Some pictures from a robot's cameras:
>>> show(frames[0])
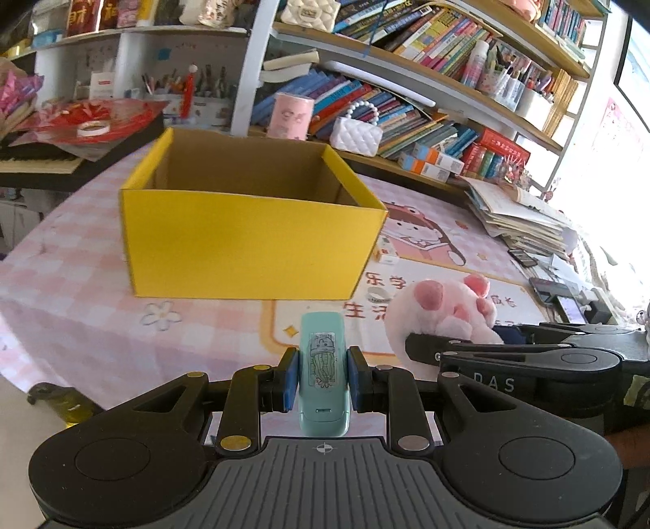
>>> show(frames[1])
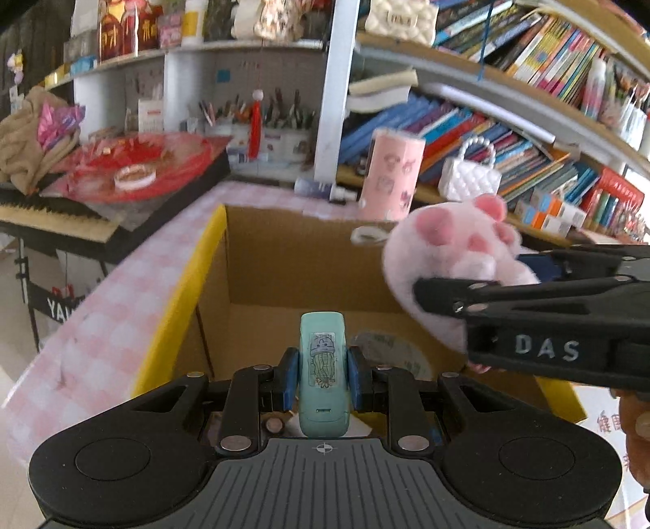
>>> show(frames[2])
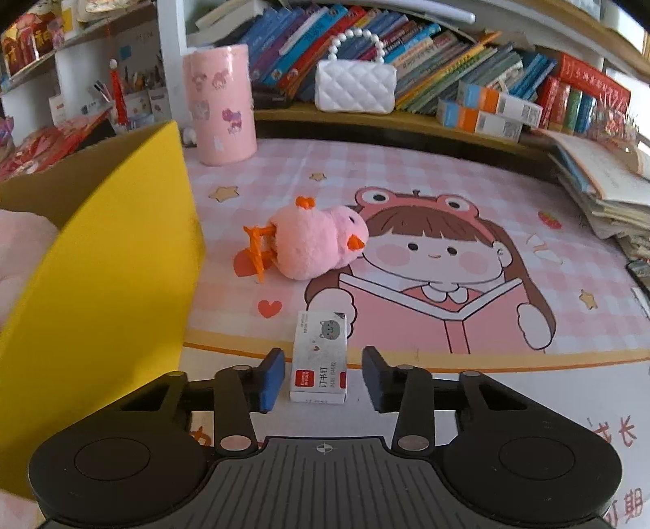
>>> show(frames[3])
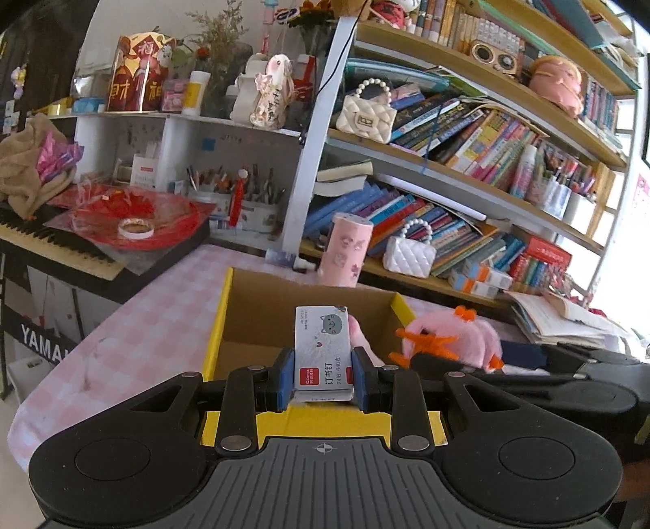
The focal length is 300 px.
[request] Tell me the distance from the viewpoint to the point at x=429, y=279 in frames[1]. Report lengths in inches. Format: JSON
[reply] {"estimate_in": 5.5}
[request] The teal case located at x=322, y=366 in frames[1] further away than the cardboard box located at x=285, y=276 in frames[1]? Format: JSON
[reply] {"estimate": false}
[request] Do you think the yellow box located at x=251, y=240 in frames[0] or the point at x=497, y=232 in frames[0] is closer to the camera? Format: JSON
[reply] {"estimate": "yellow box located at x=251, y=240 in frames[0]"}
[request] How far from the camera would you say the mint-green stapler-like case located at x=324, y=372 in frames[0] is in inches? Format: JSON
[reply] {"estimate_in": 4.9}
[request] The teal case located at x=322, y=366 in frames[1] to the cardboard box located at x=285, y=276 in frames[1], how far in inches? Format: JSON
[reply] {"estimate_in": 7.2}
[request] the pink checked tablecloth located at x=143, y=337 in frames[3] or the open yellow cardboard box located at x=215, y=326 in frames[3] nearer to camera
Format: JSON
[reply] {"estimate": "open yellow cardboard box"}
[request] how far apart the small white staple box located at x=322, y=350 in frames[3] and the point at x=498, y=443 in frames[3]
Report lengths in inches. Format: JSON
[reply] {"estimate_in": 3.9}
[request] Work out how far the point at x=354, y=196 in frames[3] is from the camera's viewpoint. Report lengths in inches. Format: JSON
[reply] {"estimate_in": 29.2}
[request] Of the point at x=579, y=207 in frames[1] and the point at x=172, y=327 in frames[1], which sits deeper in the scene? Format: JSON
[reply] {"estimate": "point at x=579, y=207 in frames[1]"}
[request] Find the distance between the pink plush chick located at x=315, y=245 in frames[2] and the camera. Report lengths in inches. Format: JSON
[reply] {"estimate_in": 7.9}
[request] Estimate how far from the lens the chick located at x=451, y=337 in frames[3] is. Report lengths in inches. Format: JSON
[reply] {"estimate_in": 6.6}
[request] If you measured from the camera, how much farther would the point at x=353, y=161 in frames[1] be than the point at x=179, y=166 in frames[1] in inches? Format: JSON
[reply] {"estimate_in": 4.3}
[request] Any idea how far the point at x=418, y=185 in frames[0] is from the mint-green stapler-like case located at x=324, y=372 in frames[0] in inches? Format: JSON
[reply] {"estimate_in": 30.9}
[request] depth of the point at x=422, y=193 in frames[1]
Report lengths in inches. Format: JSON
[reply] {"estimate_in": 22.3}
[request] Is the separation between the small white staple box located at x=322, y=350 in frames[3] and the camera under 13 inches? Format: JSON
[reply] {"estimate": true}
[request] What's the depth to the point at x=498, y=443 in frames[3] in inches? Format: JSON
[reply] {"estimate_in": 2.1}
